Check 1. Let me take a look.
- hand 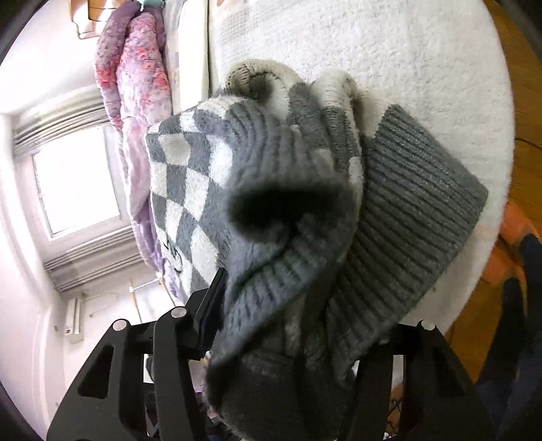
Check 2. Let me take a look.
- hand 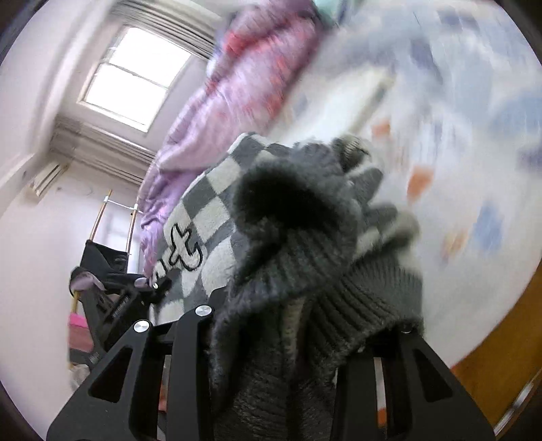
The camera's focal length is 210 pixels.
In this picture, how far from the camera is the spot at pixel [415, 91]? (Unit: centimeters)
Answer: I'd say 29.5 cm.
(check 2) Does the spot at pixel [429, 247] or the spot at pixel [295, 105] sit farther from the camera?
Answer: The spot at pixel [295, 105] sits farther back.
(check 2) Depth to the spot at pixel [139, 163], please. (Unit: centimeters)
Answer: It's roughly 263.5 cm from the lens.
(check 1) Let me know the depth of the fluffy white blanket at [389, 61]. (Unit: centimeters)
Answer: Close to 11.4 cm.
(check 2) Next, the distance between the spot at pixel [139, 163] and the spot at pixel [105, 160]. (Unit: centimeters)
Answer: About 61.2 cm apart.
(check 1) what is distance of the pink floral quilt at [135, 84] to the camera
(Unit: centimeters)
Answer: Roughly 49.8 cm from the viewpoint.
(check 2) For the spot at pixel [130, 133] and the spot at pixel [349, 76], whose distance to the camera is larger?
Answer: It's the spot at pixel [130, 133].
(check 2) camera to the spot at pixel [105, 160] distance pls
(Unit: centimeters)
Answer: About 233.2 cm from the camera.
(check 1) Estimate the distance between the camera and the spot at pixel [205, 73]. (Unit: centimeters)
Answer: Depth: 31.5 cm.
